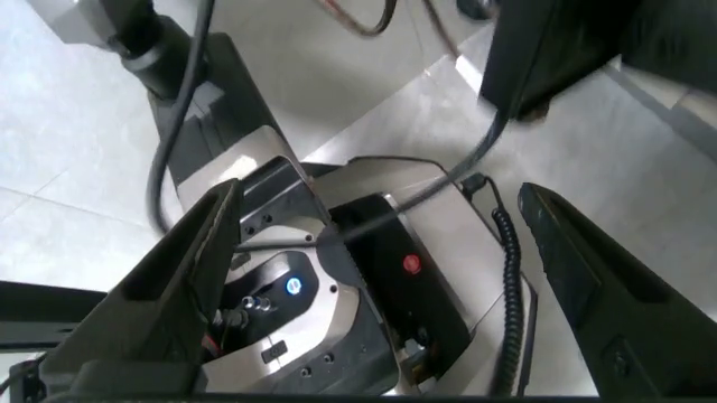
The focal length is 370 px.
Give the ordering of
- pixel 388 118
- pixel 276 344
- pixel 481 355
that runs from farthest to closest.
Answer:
pixel 388 118 > pixel 481 355 > pixel 276 344

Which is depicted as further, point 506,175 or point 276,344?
point 506,175

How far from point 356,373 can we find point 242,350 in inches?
5.69

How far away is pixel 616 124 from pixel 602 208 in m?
0.16

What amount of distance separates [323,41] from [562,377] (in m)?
0.73

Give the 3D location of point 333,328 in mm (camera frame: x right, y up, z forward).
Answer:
(-31, -162, 467)

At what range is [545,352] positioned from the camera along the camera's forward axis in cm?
63.0

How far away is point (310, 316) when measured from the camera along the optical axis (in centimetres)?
46.8

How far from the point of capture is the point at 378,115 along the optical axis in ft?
2.96

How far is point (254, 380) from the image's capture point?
0.45m

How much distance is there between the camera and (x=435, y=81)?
860mm

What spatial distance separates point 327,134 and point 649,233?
67.8cm

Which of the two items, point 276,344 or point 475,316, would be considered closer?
point 276,344

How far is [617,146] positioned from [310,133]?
633mm

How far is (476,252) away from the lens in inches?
26.40

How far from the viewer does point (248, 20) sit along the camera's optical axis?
598 mm

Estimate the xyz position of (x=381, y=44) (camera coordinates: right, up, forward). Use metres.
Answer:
(0.050, 0.331, 0.766)

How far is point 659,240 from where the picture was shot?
609 millimetres

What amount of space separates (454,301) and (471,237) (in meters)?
0.12

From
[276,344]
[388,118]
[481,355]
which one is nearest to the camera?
[276,344]

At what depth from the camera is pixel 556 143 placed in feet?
2.35

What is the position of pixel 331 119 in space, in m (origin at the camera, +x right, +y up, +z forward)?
(-0.064, 0.197, 0.875)
